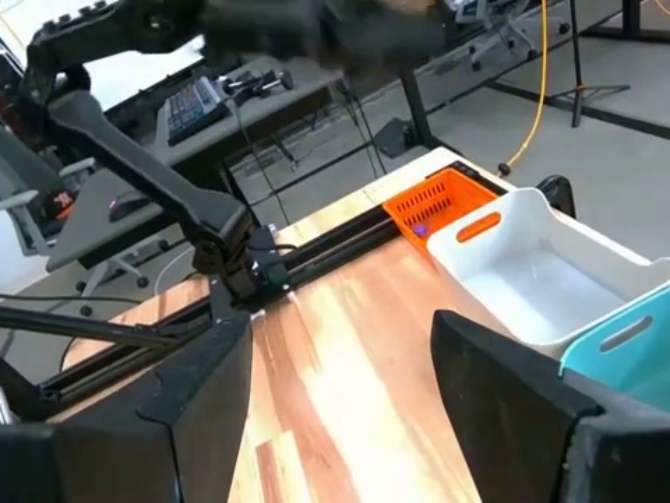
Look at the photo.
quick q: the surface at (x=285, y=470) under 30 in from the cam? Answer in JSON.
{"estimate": true}

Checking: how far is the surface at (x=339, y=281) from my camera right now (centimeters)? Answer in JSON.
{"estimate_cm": 64.0}

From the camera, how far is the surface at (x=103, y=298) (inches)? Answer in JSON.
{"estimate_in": 105.0}

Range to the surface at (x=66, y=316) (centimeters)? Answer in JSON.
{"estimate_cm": 59.1}

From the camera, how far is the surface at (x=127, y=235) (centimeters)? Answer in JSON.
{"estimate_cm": 97.5}

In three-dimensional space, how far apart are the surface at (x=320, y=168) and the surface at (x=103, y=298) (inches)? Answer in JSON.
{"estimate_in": 62.6}

